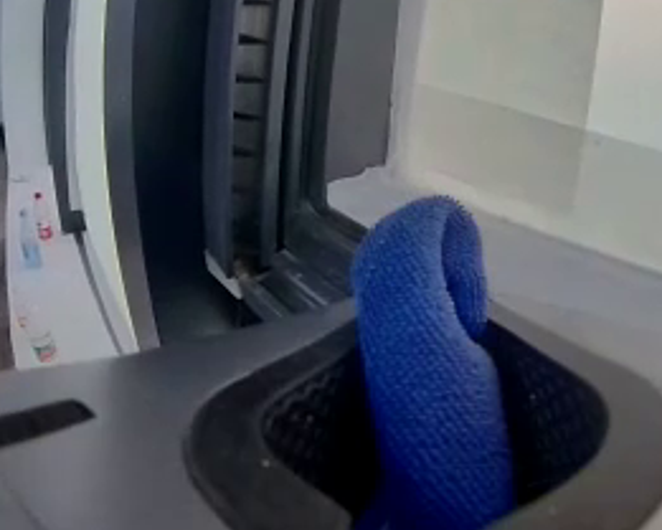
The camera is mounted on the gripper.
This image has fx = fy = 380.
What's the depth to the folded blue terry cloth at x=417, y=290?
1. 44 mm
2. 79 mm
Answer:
2
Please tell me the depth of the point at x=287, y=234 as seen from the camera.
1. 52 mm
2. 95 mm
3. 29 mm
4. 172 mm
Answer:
4
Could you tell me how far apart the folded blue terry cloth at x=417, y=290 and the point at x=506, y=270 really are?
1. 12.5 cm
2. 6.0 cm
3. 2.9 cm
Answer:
2
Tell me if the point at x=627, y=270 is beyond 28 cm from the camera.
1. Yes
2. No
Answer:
2
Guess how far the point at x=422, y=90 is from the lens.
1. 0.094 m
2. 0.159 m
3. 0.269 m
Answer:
2
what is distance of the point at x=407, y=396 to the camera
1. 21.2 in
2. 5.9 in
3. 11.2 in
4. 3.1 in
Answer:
4
